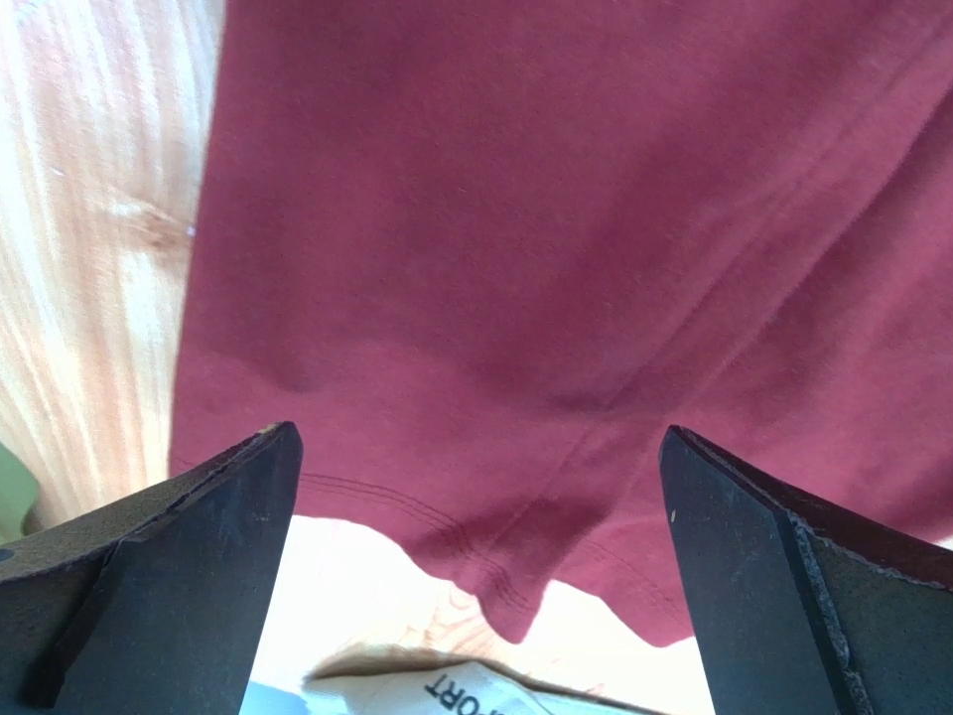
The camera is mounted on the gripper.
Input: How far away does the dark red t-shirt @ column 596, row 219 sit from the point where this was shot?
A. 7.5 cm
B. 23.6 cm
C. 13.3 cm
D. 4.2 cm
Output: C
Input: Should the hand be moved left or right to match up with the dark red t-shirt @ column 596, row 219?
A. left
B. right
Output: B
